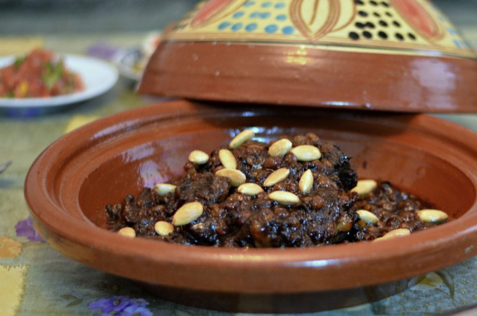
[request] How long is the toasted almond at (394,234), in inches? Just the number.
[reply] 0.9
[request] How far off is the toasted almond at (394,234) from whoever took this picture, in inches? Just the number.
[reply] 18.2
